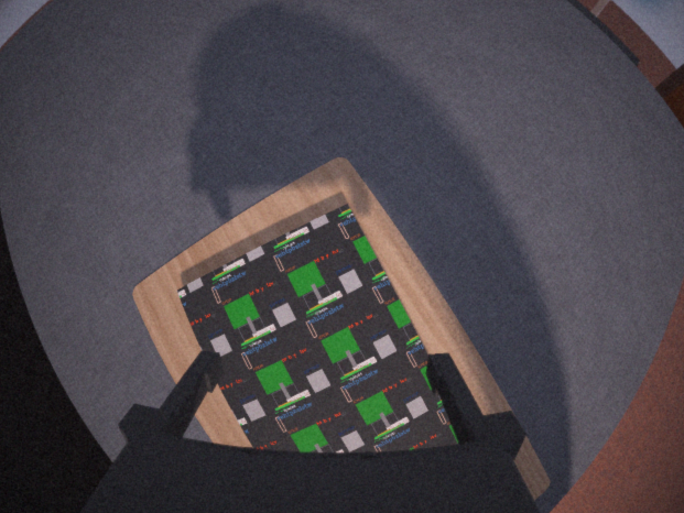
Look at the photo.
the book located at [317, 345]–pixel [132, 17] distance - 0.580 m
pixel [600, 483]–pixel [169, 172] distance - 2.005 m
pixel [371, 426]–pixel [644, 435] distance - 1.959 m
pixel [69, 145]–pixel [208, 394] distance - 0.358 m
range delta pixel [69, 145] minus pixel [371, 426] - 0.060 m
